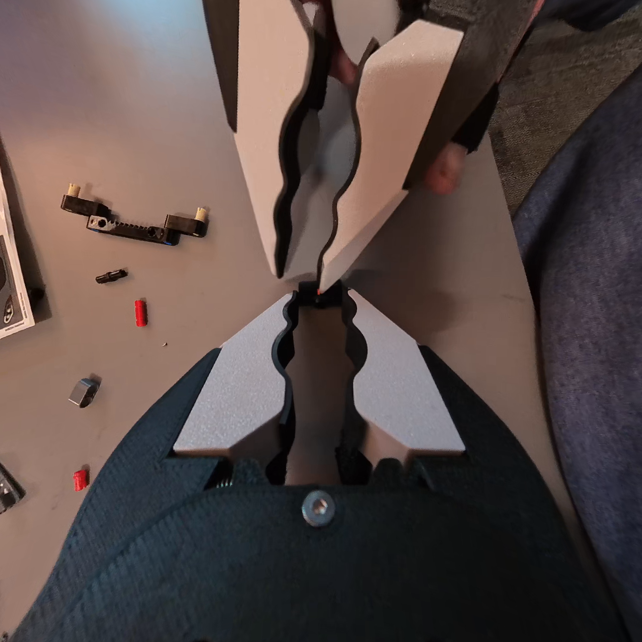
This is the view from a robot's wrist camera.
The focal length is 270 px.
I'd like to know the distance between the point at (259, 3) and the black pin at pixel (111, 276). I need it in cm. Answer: 15.0 cm
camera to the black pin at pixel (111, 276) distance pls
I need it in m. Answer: 0.160 m
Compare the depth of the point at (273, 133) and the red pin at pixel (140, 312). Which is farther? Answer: the red pin at pixel (140, 312)
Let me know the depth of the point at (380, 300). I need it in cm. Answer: 15.3 cm
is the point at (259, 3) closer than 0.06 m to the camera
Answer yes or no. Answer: no
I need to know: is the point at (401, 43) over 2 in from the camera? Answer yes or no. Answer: yes
